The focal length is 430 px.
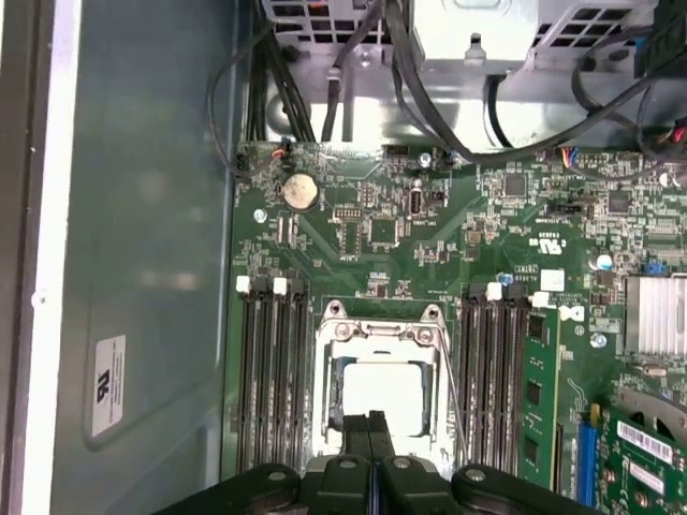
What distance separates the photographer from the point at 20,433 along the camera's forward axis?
0.10m

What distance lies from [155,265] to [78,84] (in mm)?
71

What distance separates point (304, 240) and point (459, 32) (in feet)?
0.43

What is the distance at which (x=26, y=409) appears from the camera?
3.89 inches

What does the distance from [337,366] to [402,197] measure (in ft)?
0.34

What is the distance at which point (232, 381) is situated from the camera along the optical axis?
0.25 meters

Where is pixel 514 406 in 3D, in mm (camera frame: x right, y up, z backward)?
(95, -79, -233)

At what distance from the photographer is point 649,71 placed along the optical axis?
0.623ft

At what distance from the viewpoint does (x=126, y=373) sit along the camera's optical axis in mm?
149

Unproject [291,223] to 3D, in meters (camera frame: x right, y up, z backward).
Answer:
(-0.029, 0.022, -0.248)

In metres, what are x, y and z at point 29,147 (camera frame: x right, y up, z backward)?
(-0.074, 0.027, -0.100)

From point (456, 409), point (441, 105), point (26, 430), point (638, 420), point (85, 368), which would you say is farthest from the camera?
point (441, 105)

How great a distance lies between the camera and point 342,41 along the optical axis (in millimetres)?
253

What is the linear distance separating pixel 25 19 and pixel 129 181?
0.05m

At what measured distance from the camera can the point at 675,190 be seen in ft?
0.78

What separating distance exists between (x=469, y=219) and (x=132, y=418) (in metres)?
0.19

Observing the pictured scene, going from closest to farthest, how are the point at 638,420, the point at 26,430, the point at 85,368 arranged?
the point at 26,430 < the point at 85,368 < the point at 638,420

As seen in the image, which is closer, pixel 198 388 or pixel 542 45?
pixel 198 388

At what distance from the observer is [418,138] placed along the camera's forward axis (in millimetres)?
258

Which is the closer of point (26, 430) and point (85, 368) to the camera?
point (26, 430)

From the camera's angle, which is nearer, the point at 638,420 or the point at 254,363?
the point at 638,420

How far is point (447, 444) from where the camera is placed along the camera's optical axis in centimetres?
23.7

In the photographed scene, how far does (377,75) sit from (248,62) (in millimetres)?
82
